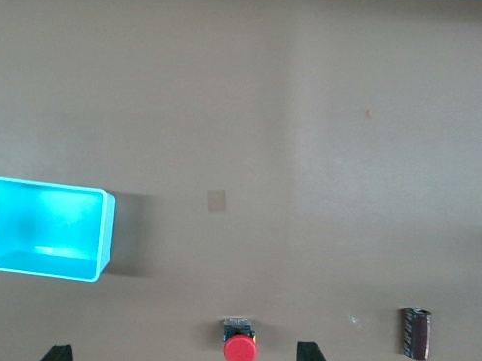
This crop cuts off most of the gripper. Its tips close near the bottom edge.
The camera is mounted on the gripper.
Quick check: fingertips to the cyan square plastic bin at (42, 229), along the approach axis, how far?
A. 34.2 centimeters
B. 15.4 centimeters
C. 23.0 centimeters
D. 50.9 centimeters

A

Quick check: fingertips to the red button, along the approach axis, how far?
A. 16.4 centimeters
B. 26.2 centimeters

B

How far left or right should I steer the arm to line up with the cyan square plastic bin?
A. left 21.6 centimeters
B. right 21.6 centimeters

A

The red button, left or right of the fingertips, and how much?
A. right 4.3 centimeters
B. left 4.3 centimeters

A

